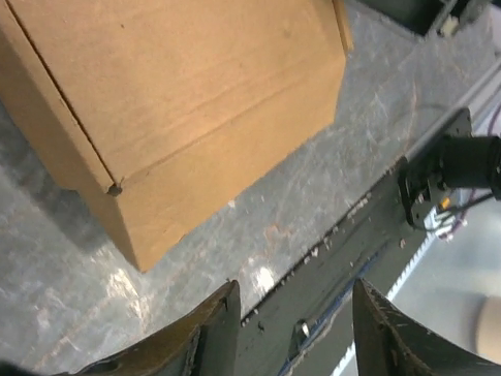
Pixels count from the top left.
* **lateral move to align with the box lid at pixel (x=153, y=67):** Left: 6 cm.
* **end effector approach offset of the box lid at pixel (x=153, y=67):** 7 cm.
